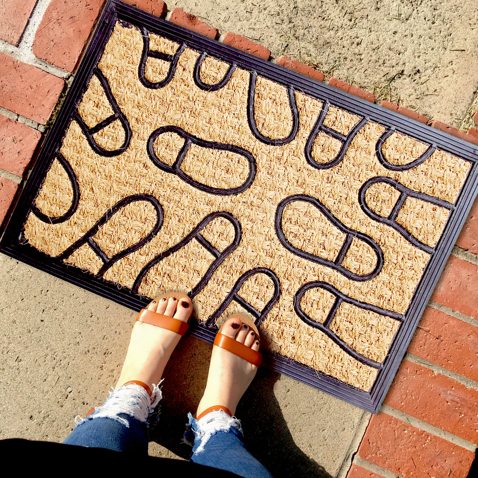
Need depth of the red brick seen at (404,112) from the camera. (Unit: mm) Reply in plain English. The red brick seen at (404,112) sits about 758 mm away.
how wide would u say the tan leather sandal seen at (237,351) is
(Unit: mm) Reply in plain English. About 85 mm, judging by the image.
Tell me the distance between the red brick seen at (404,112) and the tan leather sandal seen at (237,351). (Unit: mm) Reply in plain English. 507 mm
